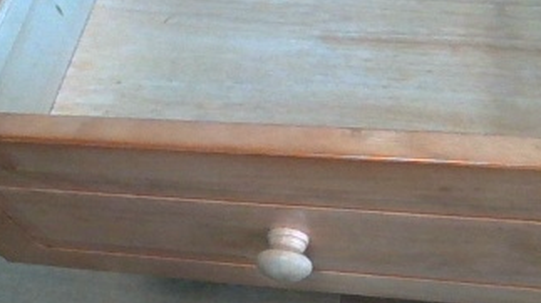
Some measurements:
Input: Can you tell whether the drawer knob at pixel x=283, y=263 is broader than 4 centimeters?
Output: no
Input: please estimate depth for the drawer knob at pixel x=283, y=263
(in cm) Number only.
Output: 29.1
